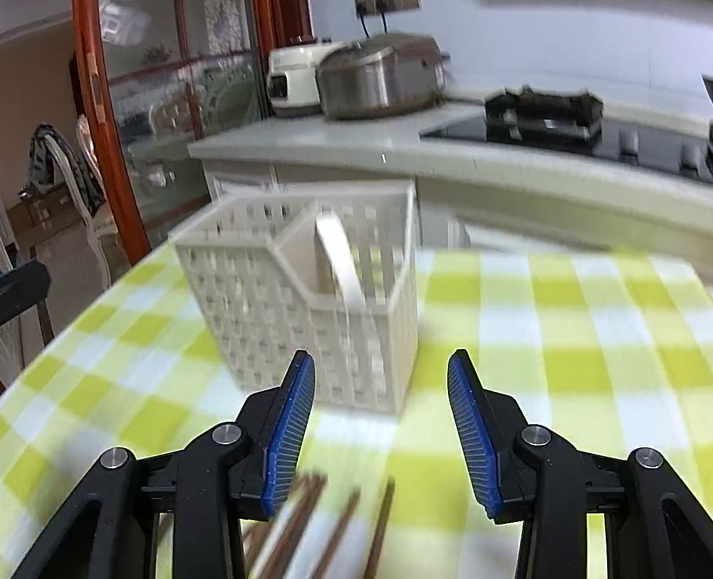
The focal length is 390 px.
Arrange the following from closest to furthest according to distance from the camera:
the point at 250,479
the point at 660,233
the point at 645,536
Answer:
the point at 645,536 < the point at 250,479 < the point at 660,233

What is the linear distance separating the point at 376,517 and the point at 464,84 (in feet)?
3.703

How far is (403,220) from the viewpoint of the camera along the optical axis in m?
0.259

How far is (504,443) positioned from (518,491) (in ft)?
0.044

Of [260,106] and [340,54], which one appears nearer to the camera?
[340,54]

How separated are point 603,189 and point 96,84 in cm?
126.2

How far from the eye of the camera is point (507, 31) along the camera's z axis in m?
0.825

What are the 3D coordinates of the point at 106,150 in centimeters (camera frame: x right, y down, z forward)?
(-76.3, -40.1, 93.3)

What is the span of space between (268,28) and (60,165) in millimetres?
1397

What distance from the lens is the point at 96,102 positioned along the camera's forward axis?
2.813 ft

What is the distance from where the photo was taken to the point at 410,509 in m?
0.211

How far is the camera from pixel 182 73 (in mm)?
1079

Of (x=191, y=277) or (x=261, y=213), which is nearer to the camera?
(x=191, y=277)

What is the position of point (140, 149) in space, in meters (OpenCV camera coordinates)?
(-0.711, -0.440, 1.056)

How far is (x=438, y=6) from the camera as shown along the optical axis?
90.5 cm

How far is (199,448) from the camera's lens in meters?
0.073

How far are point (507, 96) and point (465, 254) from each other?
400 mm

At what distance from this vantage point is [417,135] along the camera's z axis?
2.121 ft

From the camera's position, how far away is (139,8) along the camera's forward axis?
2.798ft

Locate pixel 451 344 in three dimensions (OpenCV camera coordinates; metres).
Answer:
(0.083, 0.049, 0.332)

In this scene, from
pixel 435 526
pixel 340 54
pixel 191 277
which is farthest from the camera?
pixel 340 54

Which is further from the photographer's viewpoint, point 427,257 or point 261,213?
point 427,257

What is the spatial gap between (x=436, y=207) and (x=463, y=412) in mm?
552
